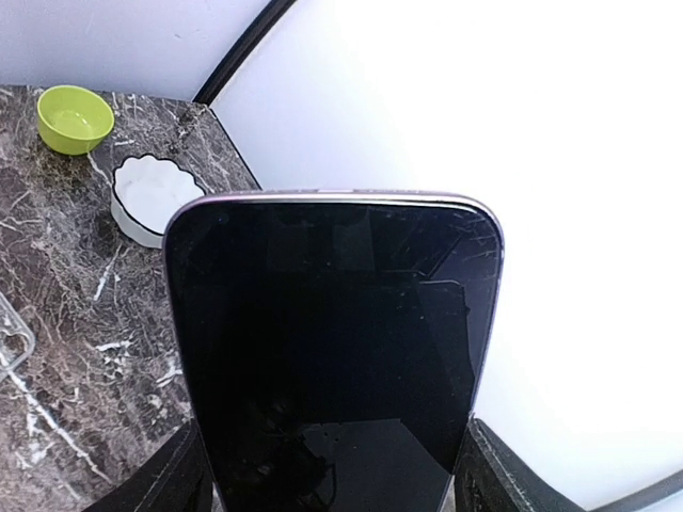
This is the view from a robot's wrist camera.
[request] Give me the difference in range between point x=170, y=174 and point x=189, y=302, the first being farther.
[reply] around 40.2cm
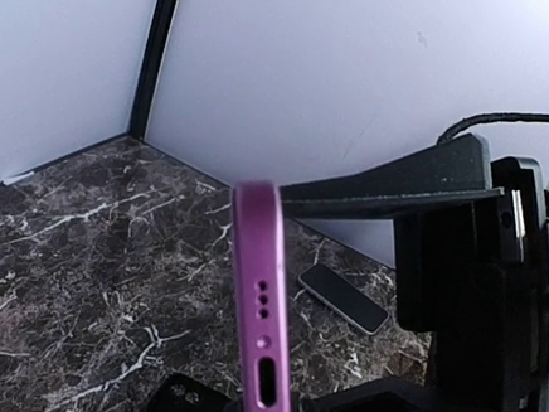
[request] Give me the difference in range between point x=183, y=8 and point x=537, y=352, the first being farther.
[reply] around 68.6cm
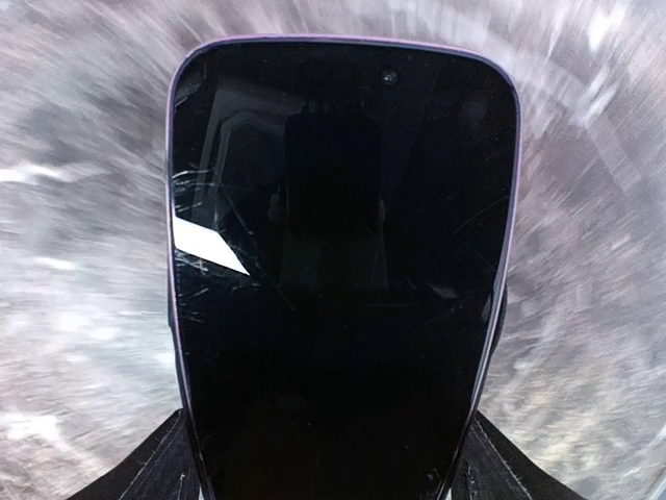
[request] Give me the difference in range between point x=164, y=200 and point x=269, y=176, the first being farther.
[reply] around 2.7cm
